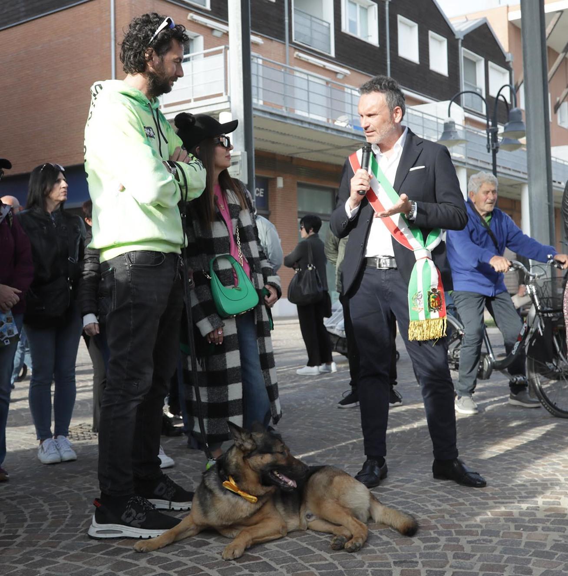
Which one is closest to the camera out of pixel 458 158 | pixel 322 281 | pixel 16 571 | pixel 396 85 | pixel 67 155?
pixel 16 571

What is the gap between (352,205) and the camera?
4375mm

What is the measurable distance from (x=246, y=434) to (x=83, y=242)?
2667mm

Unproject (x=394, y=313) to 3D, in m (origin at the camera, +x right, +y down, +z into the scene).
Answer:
(0.64, 0.15, 4.54)

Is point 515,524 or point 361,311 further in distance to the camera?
point 361,311

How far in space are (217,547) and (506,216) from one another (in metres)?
4.73

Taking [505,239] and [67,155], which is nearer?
[505,239]

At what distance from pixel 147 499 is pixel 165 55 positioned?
221cm

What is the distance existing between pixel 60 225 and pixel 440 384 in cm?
285

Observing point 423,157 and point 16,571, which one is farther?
point 423,157

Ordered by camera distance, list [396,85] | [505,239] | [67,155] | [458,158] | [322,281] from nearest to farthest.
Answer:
[396,85] → [505,239] → [322,281] → [67,155] → [458,158]

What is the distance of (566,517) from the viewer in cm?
376

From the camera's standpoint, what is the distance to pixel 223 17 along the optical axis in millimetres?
24547

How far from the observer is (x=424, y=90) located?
33844 mm

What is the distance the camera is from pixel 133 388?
3598 mm

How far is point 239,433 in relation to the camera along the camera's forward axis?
11.7ft

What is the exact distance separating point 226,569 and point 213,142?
8.05 ft

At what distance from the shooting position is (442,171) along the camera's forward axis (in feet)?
14.5

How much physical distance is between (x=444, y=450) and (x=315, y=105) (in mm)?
19264

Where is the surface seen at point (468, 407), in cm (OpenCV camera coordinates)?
(161, 104, 685)

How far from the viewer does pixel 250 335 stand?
4.87 metres

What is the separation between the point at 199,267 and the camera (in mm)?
4633

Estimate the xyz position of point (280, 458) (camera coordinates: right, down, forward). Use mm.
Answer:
(-17, 769, 3539)
